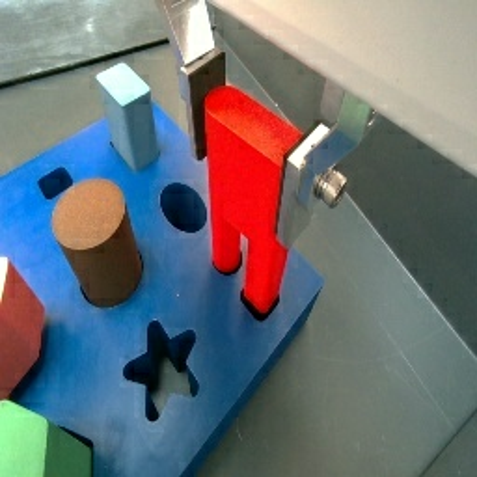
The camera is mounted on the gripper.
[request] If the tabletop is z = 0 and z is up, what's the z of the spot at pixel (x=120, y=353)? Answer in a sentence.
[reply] It's 5 cm up.
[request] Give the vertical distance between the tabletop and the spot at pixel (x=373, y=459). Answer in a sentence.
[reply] Its height is 0 cm.
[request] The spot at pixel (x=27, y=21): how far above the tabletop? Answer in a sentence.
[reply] It's 4 cm up.
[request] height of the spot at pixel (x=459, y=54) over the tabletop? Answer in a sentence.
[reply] It's 20 cm up.
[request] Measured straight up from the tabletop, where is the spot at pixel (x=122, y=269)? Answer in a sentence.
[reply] Its height is 8 cm.
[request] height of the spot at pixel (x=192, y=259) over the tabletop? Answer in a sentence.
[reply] It's 5 cm up.
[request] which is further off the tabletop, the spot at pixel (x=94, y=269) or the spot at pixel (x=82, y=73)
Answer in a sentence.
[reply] The spot at pixel (x=94, y=269) is higher.
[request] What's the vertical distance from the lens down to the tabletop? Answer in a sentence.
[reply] The camera is at 23 cm.
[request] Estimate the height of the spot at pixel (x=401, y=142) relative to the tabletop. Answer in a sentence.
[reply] Its height is 6 cm.
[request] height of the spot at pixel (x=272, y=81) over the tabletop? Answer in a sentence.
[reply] It's 2 cm up.
